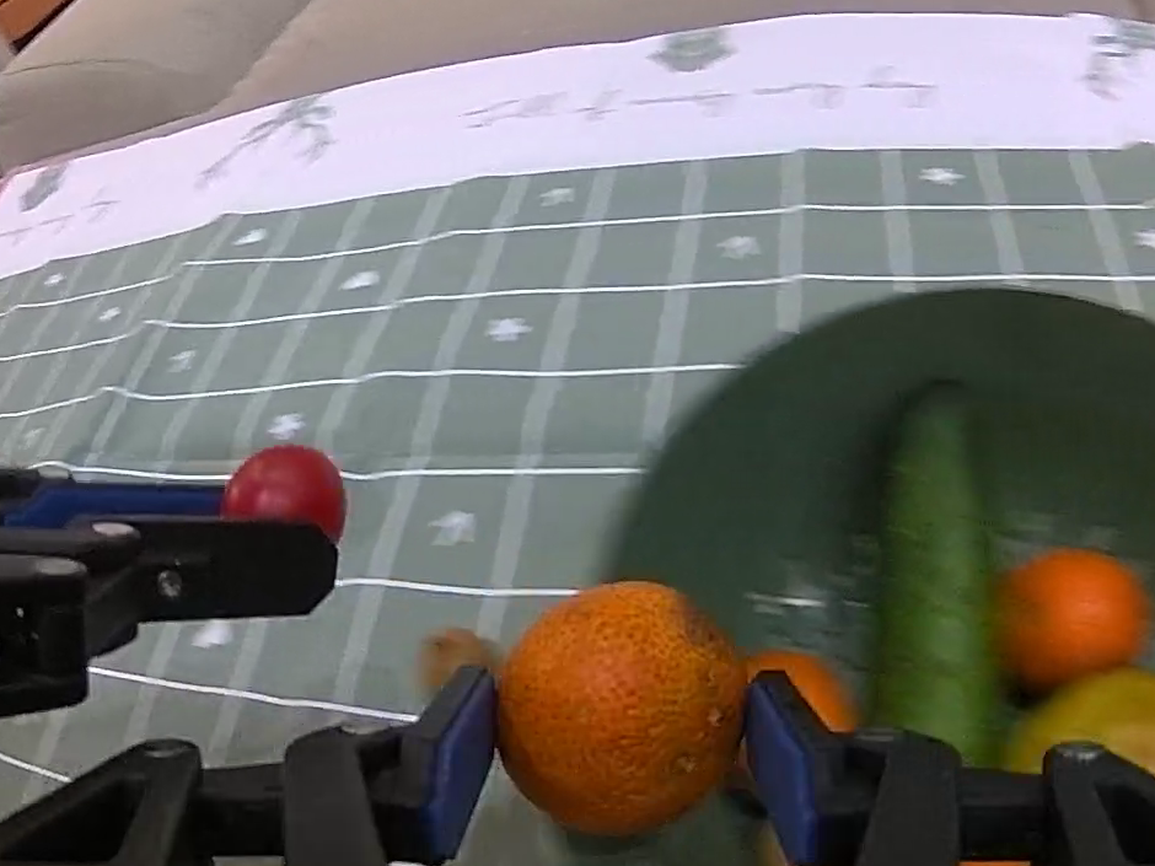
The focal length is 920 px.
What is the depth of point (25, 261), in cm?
57.7
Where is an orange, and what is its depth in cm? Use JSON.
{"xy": [621, 688], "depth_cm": 13.3}
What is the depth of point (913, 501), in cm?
23.5
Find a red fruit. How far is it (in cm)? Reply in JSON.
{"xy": [279, 483], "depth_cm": 17.2}
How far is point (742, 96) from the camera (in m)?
0.469
